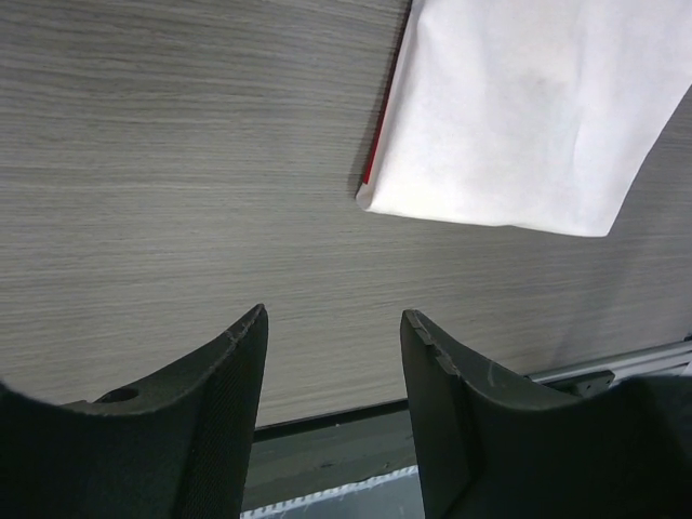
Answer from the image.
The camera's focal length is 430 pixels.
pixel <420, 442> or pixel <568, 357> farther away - Pixel <568, 357>.
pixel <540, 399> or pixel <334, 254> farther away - Pixel <334, 254>.
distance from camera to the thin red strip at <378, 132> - 26.6 centimeters.
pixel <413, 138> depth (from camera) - 26.3 centimeters.
